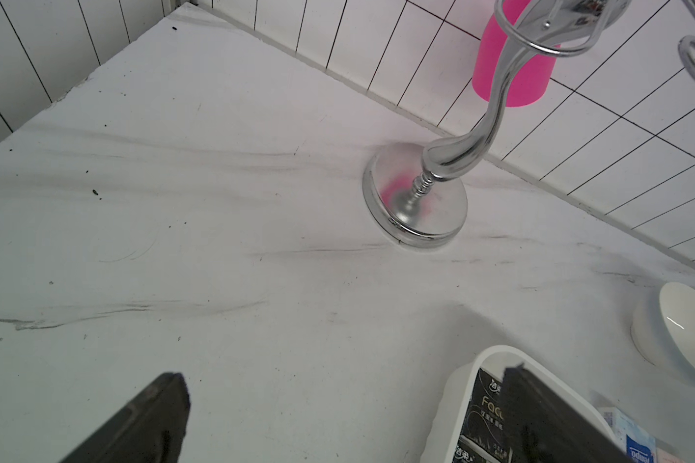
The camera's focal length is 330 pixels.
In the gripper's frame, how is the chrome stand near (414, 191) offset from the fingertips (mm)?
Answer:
It's 106 mm right, 99 mm down and 321 mm forward in the gripper's frame.
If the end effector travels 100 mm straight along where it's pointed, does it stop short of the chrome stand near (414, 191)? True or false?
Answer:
true
